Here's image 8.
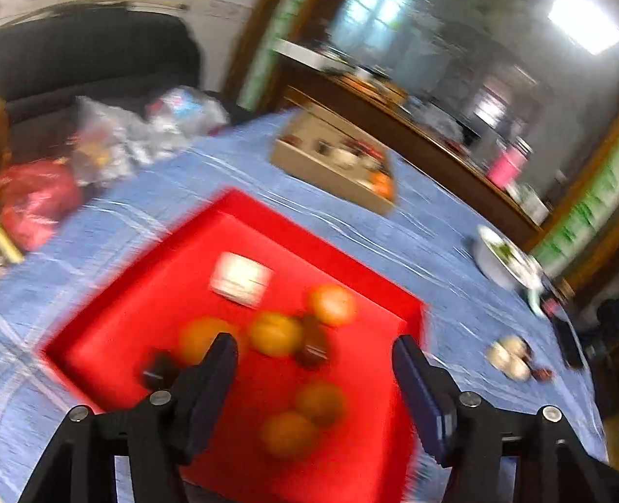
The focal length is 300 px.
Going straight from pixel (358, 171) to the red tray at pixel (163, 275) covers 15.6 inches.
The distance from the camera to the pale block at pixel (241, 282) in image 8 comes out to 8.2 inches.
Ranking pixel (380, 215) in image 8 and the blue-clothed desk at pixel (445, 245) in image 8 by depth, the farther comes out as the blue-clothed desk at pixel (445, 245) in image 8.
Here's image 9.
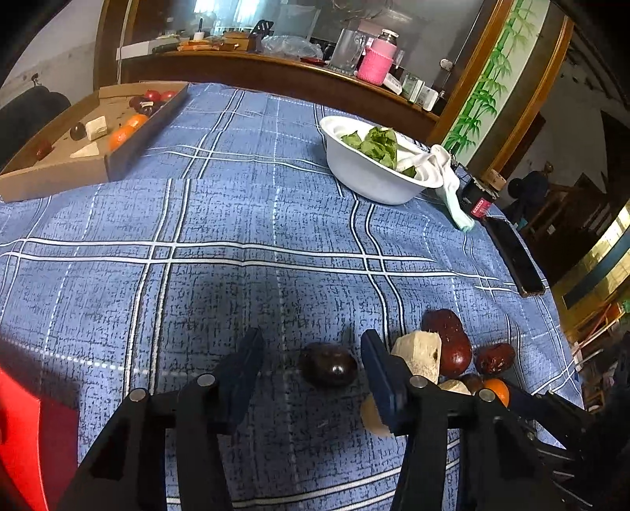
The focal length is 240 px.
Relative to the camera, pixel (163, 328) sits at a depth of 4.3 inches.
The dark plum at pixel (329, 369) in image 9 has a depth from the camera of 4.2 inches.
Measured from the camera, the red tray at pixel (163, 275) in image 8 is 8.3 inches away.
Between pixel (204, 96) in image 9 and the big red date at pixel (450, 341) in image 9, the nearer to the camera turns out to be the big red date at pixel (450, 341) in image 9.
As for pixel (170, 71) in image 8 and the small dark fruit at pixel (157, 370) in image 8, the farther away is pixel (170, 71) in image 8.
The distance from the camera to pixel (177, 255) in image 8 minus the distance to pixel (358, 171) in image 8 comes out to -11.2 inches.
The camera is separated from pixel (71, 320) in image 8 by 4.9 inches.
